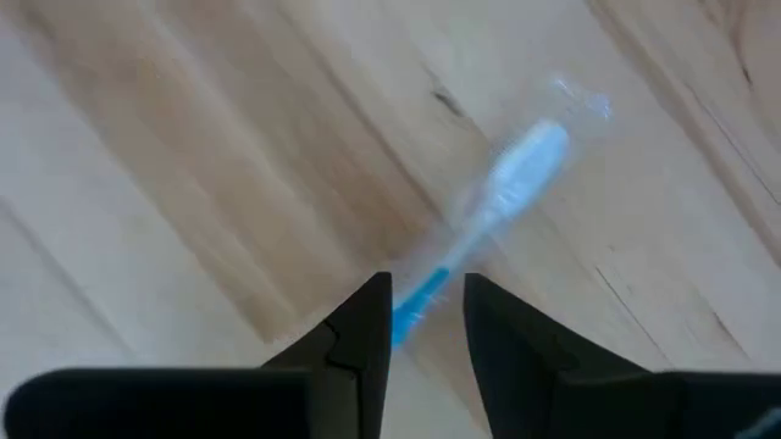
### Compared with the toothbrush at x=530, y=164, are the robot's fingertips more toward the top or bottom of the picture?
The robot's fingertips are closer to the bottom edge than the toothbrush at x=530, y=164.

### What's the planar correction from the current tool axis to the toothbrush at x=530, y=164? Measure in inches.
In the gripper's own frame, pointing the fingers straight at the toothbrush at x=530, y=164 calls for a shift of 1.4 inches to the right and 1.1 inches up.

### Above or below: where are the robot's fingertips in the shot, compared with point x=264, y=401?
The robot's fingertips appear above point x=264, y=401 in the shot.

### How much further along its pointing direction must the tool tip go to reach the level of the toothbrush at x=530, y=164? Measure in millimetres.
Along the tool axis, the toothbrush at x=530, y=164 sits beyond the tool tip by 32 millimetres.

